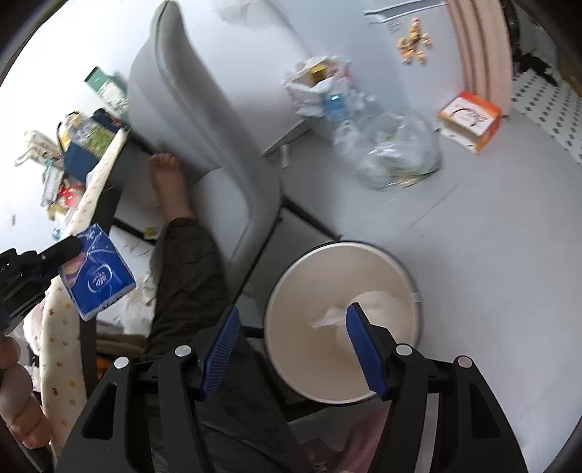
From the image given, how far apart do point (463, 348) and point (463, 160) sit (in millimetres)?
665

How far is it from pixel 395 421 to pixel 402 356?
0.029m

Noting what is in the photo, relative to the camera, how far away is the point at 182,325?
251mm

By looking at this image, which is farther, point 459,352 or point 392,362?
point 459,352

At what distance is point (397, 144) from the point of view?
0.579 meters

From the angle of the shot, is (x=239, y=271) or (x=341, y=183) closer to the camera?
(x=239, y=271)

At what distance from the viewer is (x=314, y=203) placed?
0.921 meters

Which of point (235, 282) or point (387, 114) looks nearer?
point (235, 282)

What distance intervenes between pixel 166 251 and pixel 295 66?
97.0 centimetres

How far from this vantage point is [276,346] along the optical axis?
34.0 cm

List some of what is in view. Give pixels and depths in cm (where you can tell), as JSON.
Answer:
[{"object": "orange box", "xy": [469, 120]}, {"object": "white tissue", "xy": [367, 302]}, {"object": "clear rubbish bag", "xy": [397, 153]}, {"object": "bin", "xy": [291, 291], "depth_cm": 37.9}, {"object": "grey chair", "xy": [204, 109], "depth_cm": 26.2}]

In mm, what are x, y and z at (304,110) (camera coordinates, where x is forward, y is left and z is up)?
(793, -54, 574)

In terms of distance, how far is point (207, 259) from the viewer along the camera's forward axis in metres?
0.376

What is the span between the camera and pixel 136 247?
111.2cm

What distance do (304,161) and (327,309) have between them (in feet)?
2.668

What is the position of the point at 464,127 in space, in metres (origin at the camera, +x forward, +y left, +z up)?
(0.560, -0.657, 0.463)

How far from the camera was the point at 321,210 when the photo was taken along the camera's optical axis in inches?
34.99

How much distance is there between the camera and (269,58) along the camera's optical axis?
0.738 meters
